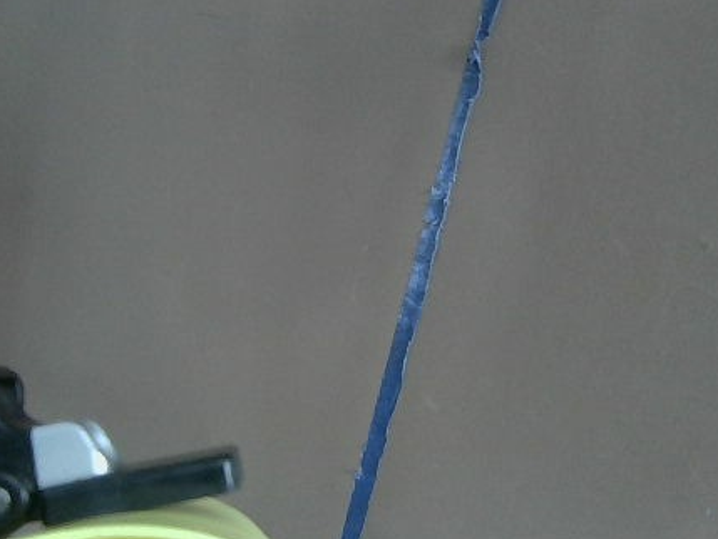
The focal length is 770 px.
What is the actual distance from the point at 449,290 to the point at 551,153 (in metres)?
0.074

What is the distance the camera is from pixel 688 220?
0.311 m

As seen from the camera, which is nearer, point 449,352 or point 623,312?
point 623,312

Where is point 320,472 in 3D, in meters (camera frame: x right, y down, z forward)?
(-0.019, 0.102, 0.387)

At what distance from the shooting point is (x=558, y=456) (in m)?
0.339

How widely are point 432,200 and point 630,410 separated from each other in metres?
0.122

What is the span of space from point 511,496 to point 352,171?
165 mm

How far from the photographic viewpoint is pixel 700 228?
1.015 ft

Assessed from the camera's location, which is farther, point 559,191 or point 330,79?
point 330,79

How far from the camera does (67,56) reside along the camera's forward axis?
16.82 inches

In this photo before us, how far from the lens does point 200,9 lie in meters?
0.390

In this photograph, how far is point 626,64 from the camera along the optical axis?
1.032 ft

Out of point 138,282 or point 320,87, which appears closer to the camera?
point 320,87

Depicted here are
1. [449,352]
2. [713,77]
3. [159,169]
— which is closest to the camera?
[713,77]

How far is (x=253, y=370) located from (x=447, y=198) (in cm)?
13.5

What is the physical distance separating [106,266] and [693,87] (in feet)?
1.003

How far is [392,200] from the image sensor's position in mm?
358

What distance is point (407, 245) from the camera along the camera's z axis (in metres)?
0.358

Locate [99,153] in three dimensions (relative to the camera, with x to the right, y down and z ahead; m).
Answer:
(-0.144, -0.065, 0.424)

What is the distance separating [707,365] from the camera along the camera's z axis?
1.027 ft

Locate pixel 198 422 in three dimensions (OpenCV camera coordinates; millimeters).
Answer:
(-87, 83, 414)

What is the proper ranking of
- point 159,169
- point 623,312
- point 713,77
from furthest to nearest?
point 159,169 → point 623,312 → point 713,77

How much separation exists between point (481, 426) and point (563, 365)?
0.153ft
